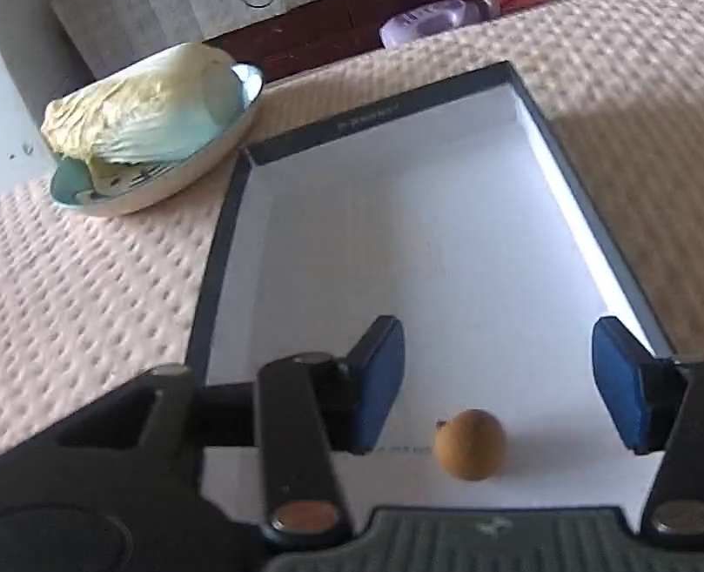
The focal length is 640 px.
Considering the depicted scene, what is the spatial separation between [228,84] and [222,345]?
25.9cm

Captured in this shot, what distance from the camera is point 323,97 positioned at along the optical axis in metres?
0.50

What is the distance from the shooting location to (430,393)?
25.4 cm

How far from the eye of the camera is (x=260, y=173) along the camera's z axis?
390 mm

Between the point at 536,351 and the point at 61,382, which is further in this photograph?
the point at 61,382

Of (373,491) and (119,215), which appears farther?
(119,215)

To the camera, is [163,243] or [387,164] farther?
[163,243]

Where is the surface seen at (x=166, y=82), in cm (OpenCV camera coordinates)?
(-14.1, -14.2, 44.6)

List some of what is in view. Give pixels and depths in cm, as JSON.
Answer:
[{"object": "small brown fruit", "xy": [471, 442], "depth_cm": 20.4}, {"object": "grey box", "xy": [216, 272], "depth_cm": 30.9}]

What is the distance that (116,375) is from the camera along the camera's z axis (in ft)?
1.11

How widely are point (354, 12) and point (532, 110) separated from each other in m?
1.52

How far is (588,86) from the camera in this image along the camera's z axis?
0.38 metres

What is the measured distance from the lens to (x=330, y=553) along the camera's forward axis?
0.06 meters

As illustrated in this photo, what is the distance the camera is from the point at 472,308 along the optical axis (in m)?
0.28

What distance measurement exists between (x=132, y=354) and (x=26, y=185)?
14.75 inches

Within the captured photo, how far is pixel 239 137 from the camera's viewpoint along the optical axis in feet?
1.53

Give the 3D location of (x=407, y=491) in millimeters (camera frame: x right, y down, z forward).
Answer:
(17, 75, 226)
